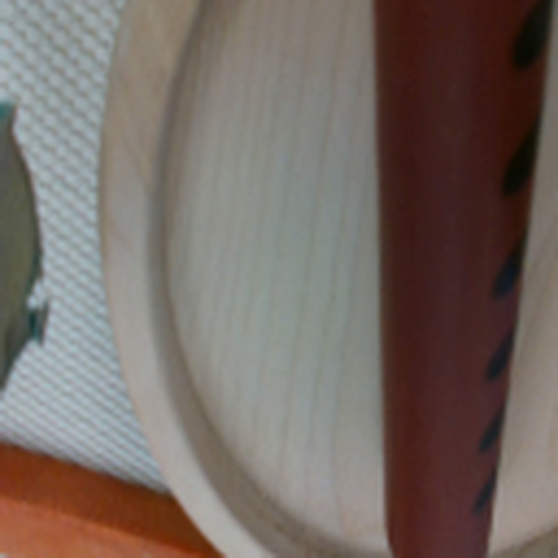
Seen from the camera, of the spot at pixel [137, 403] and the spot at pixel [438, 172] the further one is the spot at pixel [137, 403].
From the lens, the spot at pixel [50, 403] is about 102 mm away.
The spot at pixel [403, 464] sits 89 mm from the camera.
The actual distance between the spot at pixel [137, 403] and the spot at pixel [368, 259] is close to 42 mm.
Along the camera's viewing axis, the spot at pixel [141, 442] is 106 mm out.
